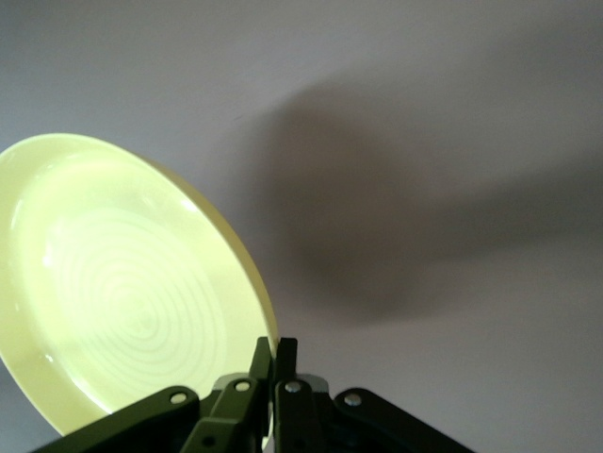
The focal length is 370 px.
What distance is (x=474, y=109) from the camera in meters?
0.222

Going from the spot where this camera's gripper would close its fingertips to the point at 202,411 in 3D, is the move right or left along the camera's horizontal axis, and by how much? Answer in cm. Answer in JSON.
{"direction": "left", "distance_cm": 2.1}

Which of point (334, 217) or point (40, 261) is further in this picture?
point (334, 217)

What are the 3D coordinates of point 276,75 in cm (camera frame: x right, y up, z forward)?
(-2.0, 10.9, 26.2)

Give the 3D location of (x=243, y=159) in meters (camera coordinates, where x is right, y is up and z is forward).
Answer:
(-0.050, 0.057, 0.301)

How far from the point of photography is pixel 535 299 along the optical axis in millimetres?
254

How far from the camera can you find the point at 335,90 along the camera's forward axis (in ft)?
0.818

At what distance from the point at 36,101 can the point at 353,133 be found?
13.18 inches

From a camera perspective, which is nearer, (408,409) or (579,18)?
(579,18)

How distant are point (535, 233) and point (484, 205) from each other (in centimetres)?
3.7

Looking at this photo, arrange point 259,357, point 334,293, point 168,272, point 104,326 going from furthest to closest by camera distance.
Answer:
1. point 334,293
2. point 104,326
3. point 168,272
4. point 259,357

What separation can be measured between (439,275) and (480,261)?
0.100 ft

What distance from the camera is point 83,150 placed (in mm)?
152

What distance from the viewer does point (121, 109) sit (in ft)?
1.083

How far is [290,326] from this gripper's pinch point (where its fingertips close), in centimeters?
19.6

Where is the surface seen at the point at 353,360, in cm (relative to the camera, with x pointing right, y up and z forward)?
(4.7, -12.5, 34.3)

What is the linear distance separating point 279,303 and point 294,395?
238 millimetres

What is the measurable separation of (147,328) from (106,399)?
0.209ft

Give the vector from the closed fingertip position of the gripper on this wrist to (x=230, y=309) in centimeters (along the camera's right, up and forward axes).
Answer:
(-2.3, 2.3, 0.2)

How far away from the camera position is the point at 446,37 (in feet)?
0.697

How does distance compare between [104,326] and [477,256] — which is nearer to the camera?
[104,326]

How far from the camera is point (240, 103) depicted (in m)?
0.281

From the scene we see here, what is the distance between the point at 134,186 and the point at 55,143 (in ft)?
0.121

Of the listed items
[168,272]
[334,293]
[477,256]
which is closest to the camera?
[168,272]

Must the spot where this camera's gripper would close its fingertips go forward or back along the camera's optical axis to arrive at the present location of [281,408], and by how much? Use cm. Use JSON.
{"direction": "back", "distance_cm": 5.8}

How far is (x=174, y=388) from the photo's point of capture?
4.51 inches

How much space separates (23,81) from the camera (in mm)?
365
